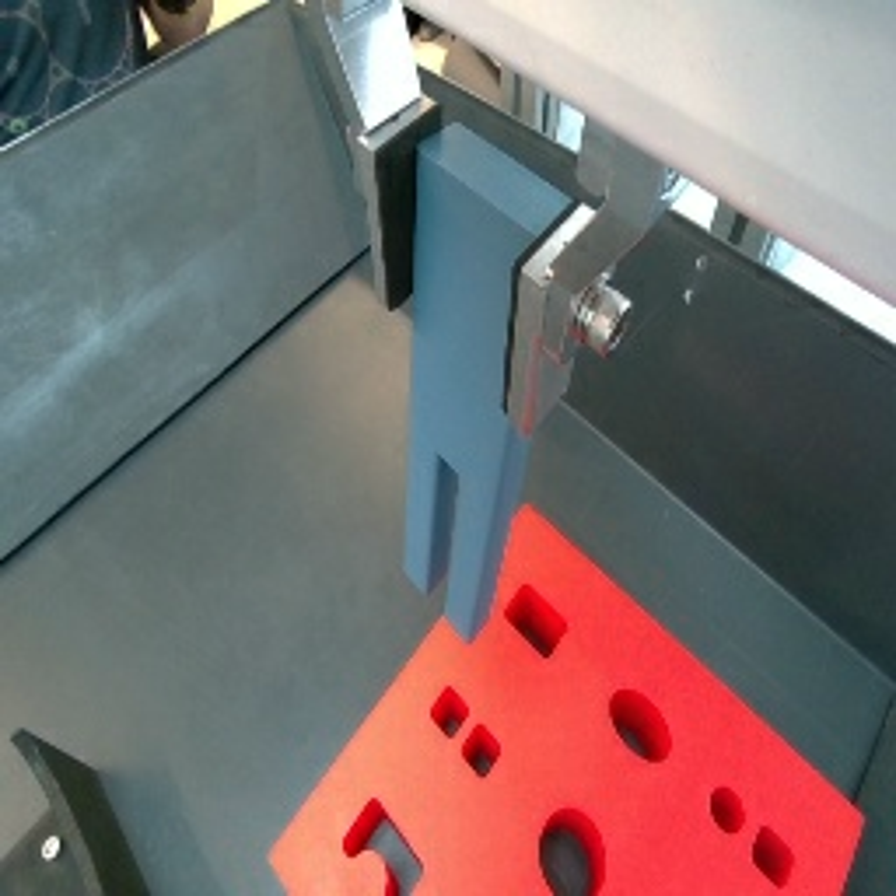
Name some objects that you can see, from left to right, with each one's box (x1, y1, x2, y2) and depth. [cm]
1. black plastic bracket: [0, 732, 147, 896], 29.4 cm
2. red board with holes: [273, 508, 861, 896], 32.0 cm

